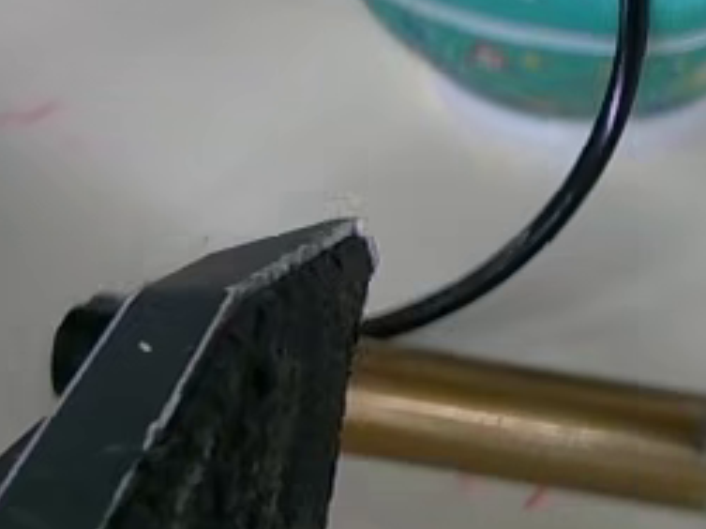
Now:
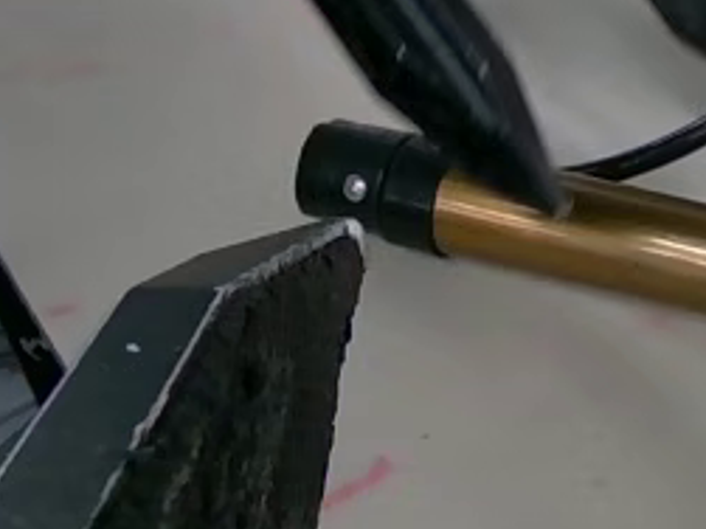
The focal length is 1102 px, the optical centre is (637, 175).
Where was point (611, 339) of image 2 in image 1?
[414, 518]
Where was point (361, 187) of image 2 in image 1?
hidden
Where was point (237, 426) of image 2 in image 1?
on the gripper
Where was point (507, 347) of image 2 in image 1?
out of view
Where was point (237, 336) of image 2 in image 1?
on the gripper
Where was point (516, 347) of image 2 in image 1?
out of view
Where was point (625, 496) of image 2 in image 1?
out of view
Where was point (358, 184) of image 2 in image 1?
hidden
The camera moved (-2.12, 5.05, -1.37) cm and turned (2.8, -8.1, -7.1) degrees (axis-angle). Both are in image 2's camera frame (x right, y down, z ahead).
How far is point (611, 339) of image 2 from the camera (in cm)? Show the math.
Match in image 1: (414, 518)
Lens distortion: small
With the camera's turn undone = (414, 518) rotated by (-2.8, 8.1, 7.1) degrees = (527, 549)
Disparity in y = 549 - 339 = 210 px
Pixels from centre = 549 - 175 = 374 px
Depth = (focal length * move down - pixels from centre * move ahead) / disparity = (1102 * 5.05 - 374 * (-1.37)) / 210 = (5565.1 - (-512.38)) / 210 = 6077.48 / 210 = 28.9 cm
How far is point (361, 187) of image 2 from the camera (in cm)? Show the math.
Match in image 1: hidden, so can't triangulate
Depth: about 28.4 cm
